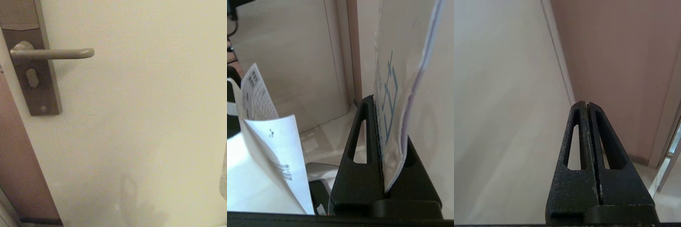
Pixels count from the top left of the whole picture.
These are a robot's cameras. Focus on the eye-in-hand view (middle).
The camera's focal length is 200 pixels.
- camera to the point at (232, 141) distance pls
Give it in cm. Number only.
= 20.8
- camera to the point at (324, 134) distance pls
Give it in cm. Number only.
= 116.4
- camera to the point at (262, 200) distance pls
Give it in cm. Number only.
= 25.2
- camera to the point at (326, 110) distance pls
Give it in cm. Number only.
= 116.4
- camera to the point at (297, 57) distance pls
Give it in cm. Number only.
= 88.7
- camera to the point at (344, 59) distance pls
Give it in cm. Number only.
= 100.1
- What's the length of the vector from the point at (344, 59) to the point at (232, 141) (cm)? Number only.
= 85.4
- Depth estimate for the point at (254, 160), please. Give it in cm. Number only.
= 21.3
